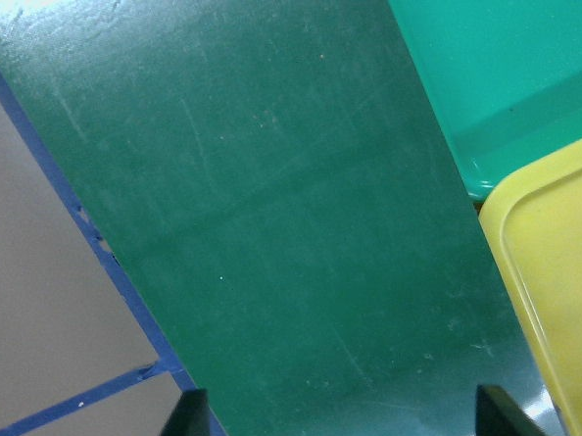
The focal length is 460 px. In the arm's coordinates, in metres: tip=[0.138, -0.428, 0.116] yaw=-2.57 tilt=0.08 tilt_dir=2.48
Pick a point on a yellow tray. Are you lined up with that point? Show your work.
Yellow tray: at (549, 219)
Spot straight below the gripper: (328, 337)
Offset right in the picture ~ 0.136 m
Offset up in the picture ~ 0.042 m
Picture right, in the arm's axes = (cos(yaw), sin(yaw)) = (cos(-2.57), sin(-2.57)) = (-0.841, -0.541)
Picture up, in the arm's axes = (-sin(yaw), cos(yaw)) = (0.541, -0.841)
Move = offset right * picture right + offset up * picture up = 0.136 * (-0.841, -0.541) + 0.042 * (0.541, -0.841) = (-0.092, -0.109) m
New position = tip + move = (0.138, -0.428) + (-0.092, -0.109) = (0.046, -0.537) m
Distance to move = sqrt((-0.092)**2 + (-0.109)**2) = 0.143 m
Lined up (within 0.02 m)? 0.143 >= 0.02, so no
